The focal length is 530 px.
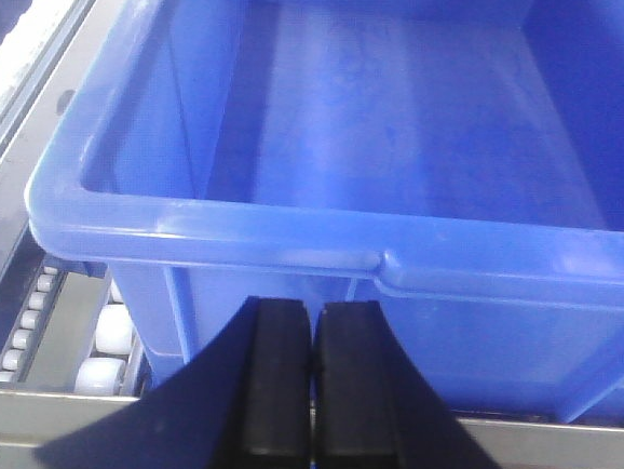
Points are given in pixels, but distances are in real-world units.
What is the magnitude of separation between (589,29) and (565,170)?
0.423 ft

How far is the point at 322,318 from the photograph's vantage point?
109mm

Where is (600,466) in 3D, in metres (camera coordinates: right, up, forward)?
(0.166, -0.133, 0.319)

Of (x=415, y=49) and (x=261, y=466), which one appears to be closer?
(x=261, y=466)

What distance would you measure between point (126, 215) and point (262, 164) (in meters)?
0.253

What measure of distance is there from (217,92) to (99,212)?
0.892ft

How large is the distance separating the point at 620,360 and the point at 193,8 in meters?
0.303

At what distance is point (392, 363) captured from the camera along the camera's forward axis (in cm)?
9.5

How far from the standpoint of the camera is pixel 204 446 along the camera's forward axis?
0.213 ft

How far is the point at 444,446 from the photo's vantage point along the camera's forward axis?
7.4 cm

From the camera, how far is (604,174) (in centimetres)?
43.0

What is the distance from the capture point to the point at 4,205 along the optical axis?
0.373 metres

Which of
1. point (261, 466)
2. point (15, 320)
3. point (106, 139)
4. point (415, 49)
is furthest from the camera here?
point (415, 49)

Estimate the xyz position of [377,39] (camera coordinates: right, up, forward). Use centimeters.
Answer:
(6.9, 20.7, 56.1)

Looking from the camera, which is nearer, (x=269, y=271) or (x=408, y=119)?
(x=269, y=271)

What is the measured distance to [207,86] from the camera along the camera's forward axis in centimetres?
39.0

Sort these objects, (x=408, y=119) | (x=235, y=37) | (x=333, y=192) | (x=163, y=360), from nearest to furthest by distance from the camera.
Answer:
(x=163, y=360), (x=333, y=192), (x=408, y=119), (x=235, y=37)

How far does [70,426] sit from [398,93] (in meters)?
0.382

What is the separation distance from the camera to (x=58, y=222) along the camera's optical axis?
0.573 ft

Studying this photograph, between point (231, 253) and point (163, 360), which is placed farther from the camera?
point (163, 360)

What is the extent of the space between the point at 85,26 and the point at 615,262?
495 millimetres

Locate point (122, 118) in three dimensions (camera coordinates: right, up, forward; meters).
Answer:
(-0.079, 0.048, 0.219)

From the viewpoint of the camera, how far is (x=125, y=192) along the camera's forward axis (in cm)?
22.5
